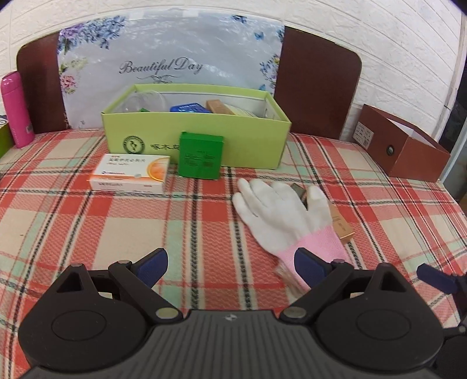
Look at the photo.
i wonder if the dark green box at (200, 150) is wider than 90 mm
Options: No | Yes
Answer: No
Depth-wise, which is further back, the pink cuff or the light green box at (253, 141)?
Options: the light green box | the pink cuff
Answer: the light green box
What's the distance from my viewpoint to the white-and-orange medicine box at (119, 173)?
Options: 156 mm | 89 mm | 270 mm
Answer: 270 mm
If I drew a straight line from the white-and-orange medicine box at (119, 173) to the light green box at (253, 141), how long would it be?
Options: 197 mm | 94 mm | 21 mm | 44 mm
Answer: 197 mm
